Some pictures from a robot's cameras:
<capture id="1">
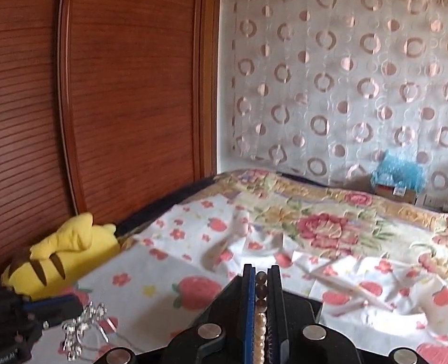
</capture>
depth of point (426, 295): 25 in
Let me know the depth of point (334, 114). 76 in
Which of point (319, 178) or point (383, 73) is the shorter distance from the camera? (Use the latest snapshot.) point (383, 73)
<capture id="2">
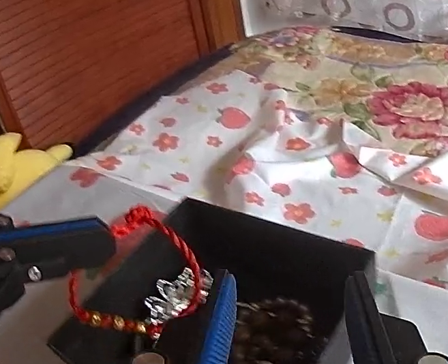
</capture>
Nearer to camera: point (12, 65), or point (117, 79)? point (12, 65)
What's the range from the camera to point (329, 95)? 41 in
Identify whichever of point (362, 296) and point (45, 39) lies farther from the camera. point (45, 39)
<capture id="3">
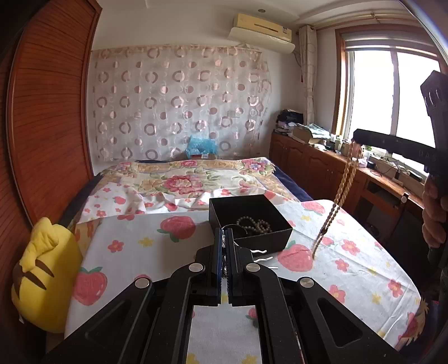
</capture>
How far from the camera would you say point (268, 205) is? 14 in
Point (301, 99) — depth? 78 in
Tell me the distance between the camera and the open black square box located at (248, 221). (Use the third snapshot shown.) 15 in
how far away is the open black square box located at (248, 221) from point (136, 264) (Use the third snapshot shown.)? 10 in
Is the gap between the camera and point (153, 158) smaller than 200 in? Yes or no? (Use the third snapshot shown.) yes
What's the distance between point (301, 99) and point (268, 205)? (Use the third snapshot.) 90 in
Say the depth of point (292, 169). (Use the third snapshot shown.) 76 in
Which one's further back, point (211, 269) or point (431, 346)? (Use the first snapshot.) point (211, 269)
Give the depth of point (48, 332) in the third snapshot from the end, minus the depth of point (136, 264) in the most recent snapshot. 4 in
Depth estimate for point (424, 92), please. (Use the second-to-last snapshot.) 38 in
